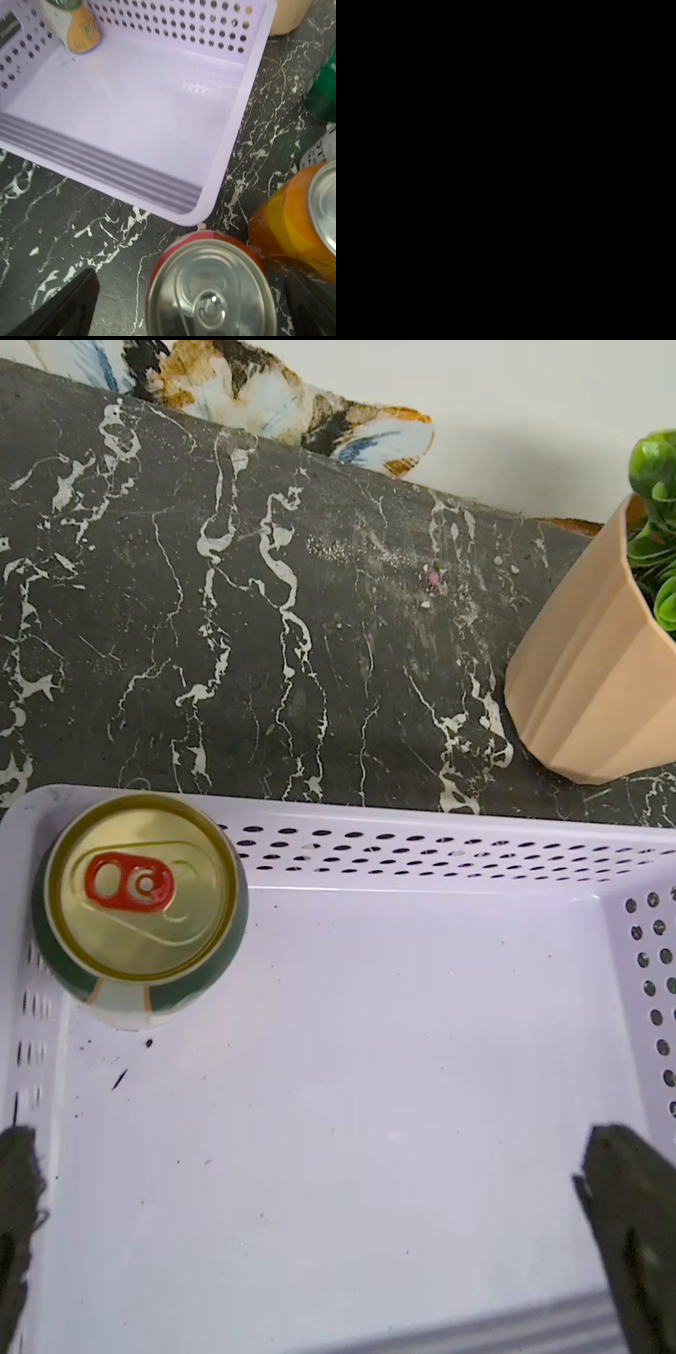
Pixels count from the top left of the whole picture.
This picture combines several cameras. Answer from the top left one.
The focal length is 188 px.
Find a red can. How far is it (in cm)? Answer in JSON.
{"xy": [210, 291], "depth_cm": 8.4}
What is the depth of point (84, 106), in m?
0.275
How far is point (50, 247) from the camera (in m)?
0.205
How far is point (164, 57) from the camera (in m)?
0.304
